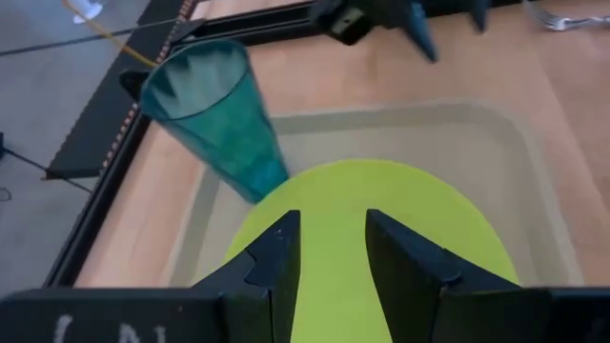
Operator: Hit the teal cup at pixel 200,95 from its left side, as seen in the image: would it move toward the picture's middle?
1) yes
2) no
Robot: 1) yes
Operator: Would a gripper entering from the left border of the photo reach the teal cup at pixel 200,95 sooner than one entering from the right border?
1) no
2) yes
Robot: 2) yes
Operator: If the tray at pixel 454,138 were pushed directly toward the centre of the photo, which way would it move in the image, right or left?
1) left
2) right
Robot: 1) left
